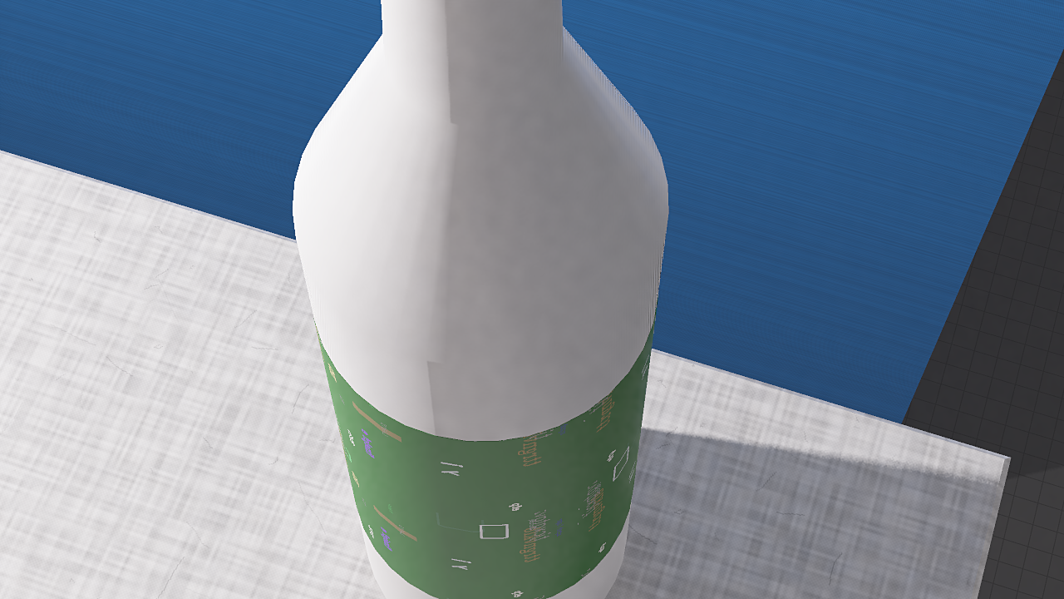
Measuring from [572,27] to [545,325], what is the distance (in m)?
0.71

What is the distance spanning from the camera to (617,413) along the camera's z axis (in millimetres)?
411

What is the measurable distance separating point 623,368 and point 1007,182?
1.29 m

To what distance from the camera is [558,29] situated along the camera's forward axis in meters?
0.32

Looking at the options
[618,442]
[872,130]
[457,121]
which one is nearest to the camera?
[457,121]

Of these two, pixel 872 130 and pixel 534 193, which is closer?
pixel 534 193

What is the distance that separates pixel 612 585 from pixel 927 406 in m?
1.03

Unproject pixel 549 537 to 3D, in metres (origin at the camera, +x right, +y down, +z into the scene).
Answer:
(0.004, 0.057, 0.449)

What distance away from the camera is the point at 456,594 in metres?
0.48

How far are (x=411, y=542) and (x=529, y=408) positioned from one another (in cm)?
9.4

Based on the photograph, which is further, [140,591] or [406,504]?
[140,591]

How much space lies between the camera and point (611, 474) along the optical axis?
442mm

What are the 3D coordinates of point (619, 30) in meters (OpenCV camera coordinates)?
(0.049, -0.149, 1.031)

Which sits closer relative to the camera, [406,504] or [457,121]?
[457,121]

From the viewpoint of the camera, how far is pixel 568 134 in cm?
33.4

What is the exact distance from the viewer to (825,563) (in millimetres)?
535

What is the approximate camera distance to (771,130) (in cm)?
106.5

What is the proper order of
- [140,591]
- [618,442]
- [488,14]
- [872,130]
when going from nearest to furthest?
1. [488,14]
2. [618,442]
3. [140,591]
4. [872,130]

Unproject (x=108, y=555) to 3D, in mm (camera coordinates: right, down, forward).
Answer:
(-122, 74, 536)

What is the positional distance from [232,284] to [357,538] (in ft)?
0.31

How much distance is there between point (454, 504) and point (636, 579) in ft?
0.41

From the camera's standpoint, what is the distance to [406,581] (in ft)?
1.61

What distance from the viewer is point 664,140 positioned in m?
1.11
